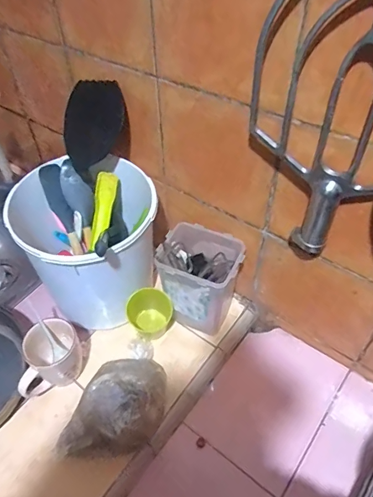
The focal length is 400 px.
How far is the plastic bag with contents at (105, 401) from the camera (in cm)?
62.8
